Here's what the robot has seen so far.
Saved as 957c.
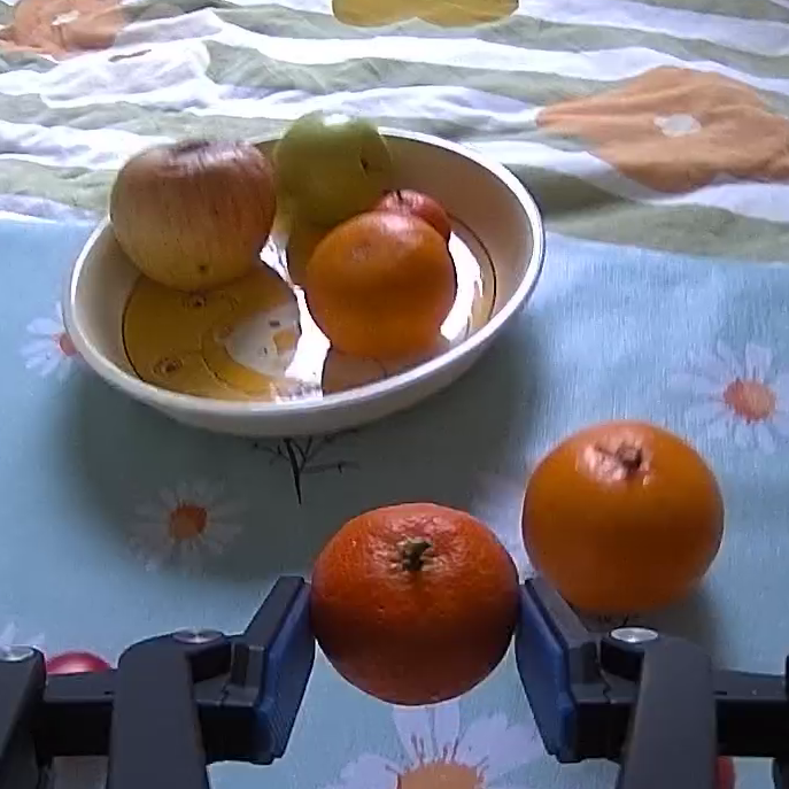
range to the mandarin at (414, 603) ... 0.13 m.
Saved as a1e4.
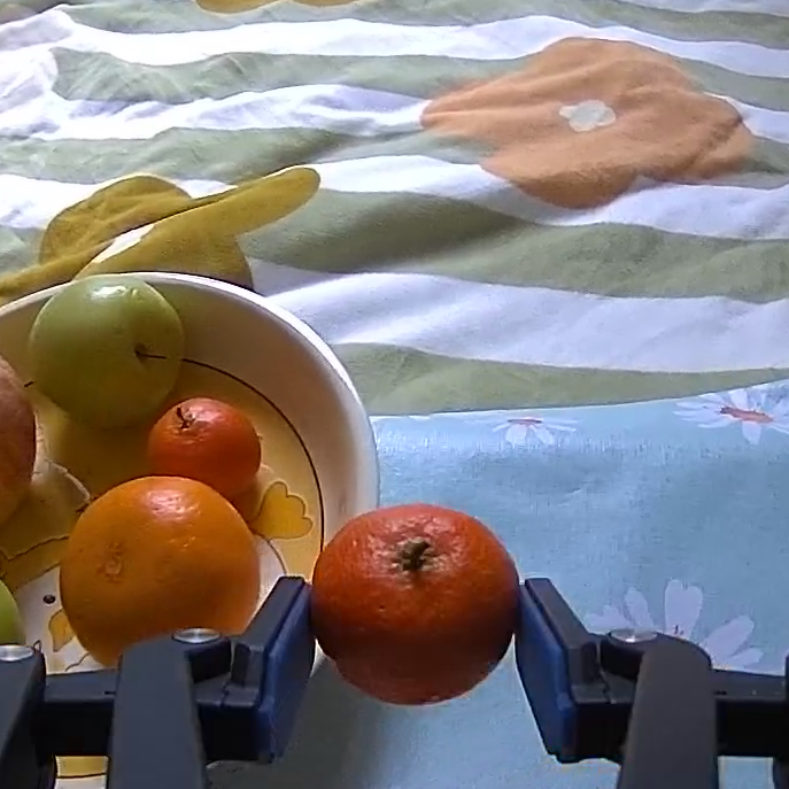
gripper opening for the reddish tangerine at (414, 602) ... 0.03 m.
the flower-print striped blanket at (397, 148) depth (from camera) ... 0.71 m.
